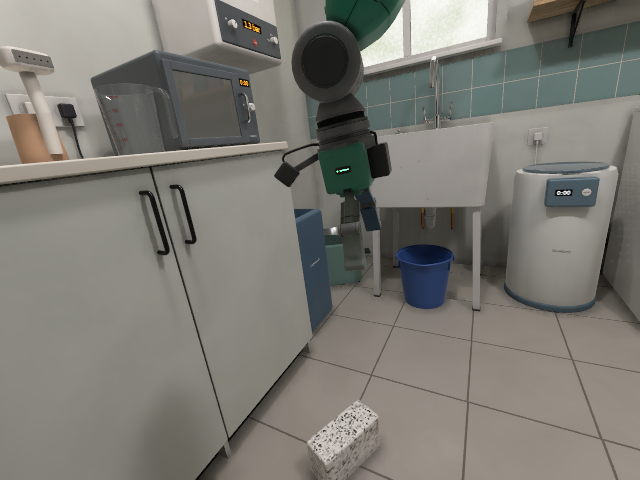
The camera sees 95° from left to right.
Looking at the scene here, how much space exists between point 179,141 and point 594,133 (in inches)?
73.43

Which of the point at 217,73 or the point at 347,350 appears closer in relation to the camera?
the point at 217,73

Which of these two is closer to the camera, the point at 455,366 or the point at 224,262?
the point at 224,262

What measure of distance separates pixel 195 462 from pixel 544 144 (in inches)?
79.10

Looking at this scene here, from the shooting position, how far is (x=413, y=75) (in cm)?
171.8

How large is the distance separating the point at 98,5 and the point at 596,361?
2105mm

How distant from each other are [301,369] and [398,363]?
0.390m

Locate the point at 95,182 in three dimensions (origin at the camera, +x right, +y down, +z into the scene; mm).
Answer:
(-403, -103, 527)

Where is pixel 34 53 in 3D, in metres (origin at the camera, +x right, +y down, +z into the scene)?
(-0.626, -0.409, 0.643)

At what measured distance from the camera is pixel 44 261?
18.52 inches

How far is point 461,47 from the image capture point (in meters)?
1.539

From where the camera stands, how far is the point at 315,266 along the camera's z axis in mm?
1396

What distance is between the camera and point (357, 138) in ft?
1.054

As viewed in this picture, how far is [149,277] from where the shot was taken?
62.2 centimetres

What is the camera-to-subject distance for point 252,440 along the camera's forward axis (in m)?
0.924

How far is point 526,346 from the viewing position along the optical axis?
46.01 inches

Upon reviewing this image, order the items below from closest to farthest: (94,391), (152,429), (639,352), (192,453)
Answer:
1. (94,391)
2. (152,429)
3. (192,453)
4. (639,352)

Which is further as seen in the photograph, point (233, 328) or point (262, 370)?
point (262, 370)

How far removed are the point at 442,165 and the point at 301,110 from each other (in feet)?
3.829

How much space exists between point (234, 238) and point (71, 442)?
1.695 ft

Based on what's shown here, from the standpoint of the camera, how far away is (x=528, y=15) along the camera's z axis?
1.372 metres

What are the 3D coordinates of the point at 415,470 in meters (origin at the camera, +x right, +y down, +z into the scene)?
(0.256, 0.618, 0.787)

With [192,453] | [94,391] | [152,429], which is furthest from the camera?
[192,453]
